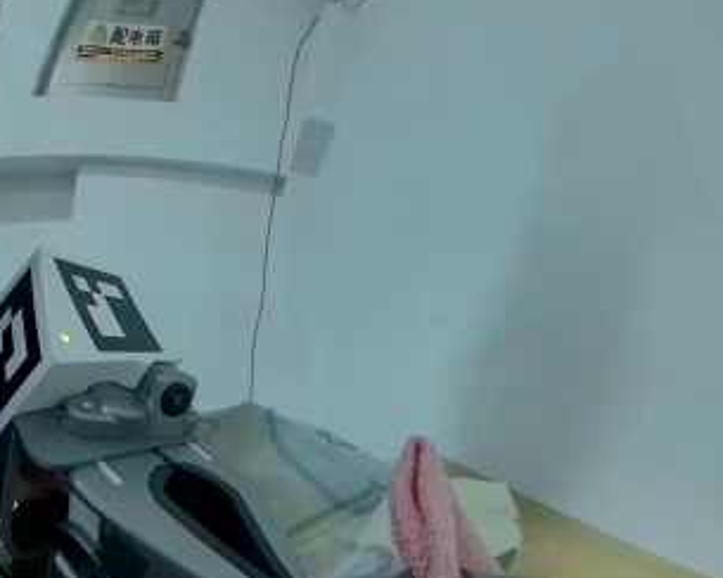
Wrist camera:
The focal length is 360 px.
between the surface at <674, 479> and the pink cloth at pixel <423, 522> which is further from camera the surface at <674, 479>
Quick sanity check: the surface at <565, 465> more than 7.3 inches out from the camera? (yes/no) yes
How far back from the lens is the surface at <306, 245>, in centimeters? roughly 125.9 centimeters
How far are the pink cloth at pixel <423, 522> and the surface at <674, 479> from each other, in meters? roughly 0.374 meters
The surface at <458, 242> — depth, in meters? roughly 0.631 meters
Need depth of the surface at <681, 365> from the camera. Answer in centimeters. roughly 27.8 centimeters
